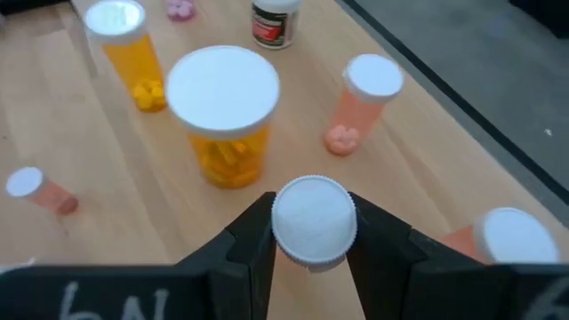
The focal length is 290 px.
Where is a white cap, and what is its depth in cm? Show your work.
Location: (222, 85)
Edge pixels: (165, 92), (278, 92)
Span in the image = 278 - 165 = 113 px
Real span ≈ 4.3 cm
Depth = focal length × real span / span in the image = 290 × 4.3 / 113 = 11.0 cm
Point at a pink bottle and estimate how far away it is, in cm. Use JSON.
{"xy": [372, 72], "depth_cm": 13.5}
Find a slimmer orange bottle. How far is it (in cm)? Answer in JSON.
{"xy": [116, 17], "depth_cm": 13.3}
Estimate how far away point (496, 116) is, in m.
1.403
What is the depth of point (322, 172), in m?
0.175
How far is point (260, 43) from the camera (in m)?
0.218
